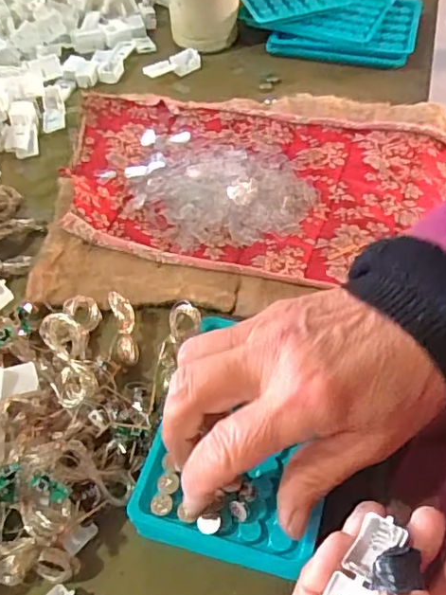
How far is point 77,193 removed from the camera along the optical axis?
0.426 metres

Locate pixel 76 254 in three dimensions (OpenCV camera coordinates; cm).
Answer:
(-10.7, -3.0, 39.9)

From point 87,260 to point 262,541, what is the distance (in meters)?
0.231

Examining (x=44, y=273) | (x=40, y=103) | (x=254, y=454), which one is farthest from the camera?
(x=40, y=103)

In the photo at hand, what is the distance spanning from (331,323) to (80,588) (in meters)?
0.191

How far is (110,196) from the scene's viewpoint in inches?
17.23

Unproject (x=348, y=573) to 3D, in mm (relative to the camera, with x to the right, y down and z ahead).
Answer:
(52, 113, 216)

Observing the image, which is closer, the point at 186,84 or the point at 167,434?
the point at 167,434

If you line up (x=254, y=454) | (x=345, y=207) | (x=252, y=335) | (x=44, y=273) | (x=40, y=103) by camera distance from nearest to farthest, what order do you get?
(x=254, y=454) < (x=252, y=335) < (x=44, y=273) < (x=345, y=207) < (x=40, y=103)

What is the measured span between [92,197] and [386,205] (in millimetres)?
224

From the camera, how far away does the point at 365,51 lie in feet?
1.736

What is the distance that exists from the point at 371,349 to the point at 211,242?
0.201m

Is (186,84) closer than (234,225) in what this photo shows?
No

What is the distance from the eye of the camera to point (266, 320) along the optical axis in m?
0.257

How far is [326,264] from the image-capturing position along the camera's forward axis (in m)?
0.391

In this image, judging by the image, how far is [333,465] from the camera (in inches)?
9.67

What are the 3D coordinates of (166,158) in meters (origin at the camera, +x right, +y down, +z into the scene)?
(-0.047, -0.112, 0.463)

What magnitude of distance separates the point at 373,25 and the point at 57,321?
1.378 feet

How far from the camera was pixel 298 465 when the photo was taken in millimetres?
249

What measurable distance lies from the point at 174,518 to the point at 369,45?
0.453 m

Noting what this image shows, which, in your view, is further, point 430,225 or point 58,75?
point 58,75

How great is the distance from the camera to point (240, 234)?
0.411 meters

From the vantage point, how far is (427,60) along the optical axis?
538mm
